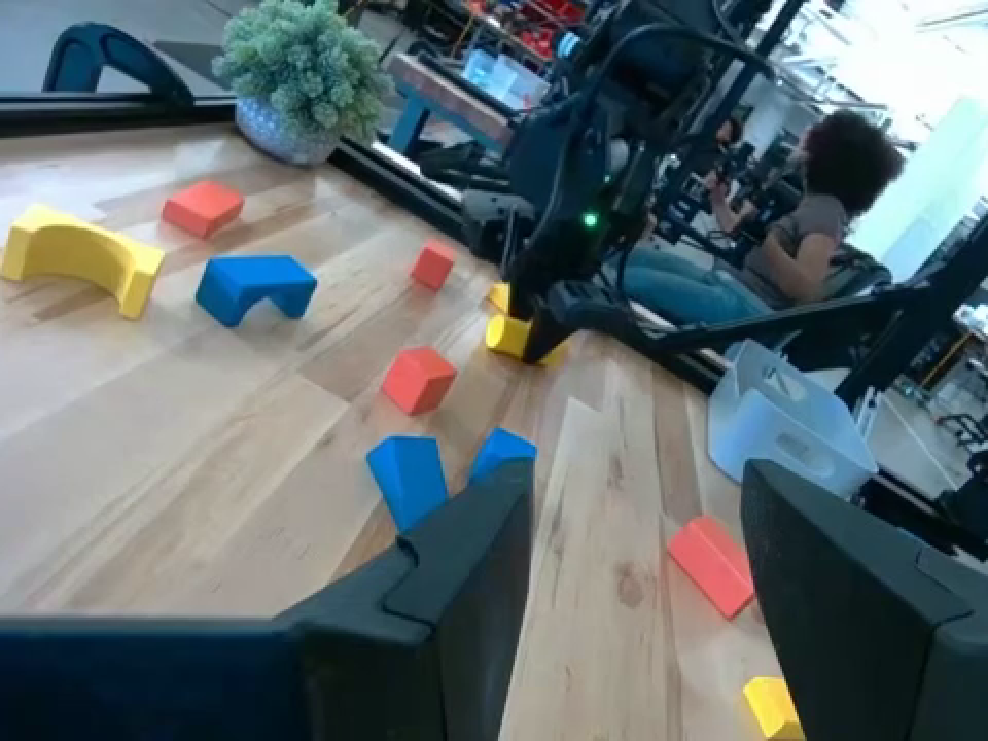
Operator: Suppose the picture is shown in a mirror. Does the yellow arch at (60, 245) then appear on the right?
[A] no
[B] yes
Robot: B
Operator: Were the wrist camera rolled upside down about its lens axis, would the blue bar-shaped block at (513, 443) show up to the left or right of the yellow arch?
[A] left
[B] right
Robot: A
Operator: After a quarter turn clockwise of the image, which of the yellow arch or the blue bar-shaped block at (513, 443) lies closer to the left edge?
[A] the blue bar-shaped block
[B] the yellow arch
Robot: A
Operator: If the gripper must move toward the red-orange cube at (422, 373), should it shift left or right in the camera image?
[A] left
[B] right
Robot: A
